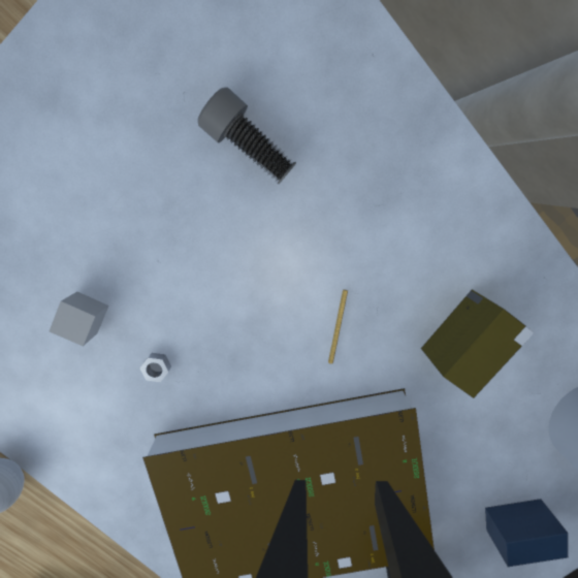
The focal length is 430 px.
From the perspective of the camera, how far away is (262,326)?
1.106ft

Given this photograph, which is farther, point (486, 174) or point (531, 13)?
point (531, 13)

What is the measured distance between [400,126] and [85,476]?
0.38 m

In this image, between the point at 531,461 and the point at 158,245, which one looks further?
the point at 531,461

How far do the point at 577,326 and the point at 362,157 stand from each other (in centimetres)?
21.8

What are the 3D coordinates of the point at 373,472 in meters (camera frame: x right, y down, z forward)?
(0.066, 0.143, 0.337)

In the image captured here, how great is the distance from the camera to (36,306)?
329mm

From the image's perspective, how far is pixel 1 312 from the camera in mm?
330

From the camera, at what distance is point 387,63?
0.952ft

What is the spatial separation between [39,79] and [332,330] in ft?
0.89

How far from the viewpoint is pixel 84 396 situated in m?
0.35

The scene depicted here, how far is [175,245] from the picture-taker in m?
0.32

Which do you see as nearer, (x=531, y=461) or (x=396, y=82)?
(x=396, y=82)

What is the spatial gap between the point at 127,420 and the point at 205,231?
0.564ft

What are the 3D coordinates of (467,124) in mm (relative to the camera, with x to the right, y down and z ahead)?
(124, -115, 301)

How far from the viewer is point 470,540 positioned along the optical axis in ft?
1.30

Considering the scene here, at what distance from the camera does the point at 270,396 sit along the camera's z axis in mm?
353
